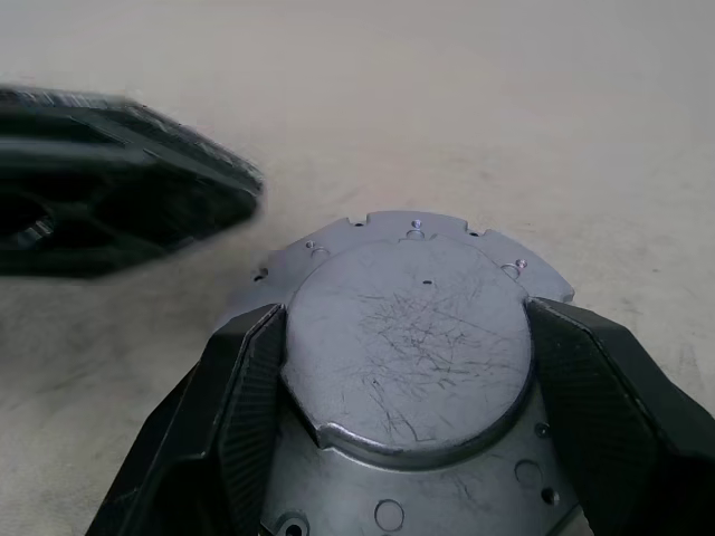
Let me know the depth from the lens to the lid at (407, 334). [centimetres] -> 9.6 centimetres, roughly.
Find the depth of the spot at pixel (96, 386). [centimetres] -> It's about 12.7 centimetres away.
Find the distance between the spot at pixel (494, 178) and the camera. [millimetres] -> The camera is 186 millimetres from the spot at pixel (494, 178).
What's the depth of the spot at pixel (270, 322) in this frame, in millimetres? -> I'd estimate 88 millimetres.
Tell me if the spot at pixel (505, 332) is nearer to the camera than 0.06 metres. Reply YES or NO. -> NO
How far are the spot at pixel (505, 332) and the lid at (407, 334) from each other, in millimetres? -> Straight line: 21 millimetres.
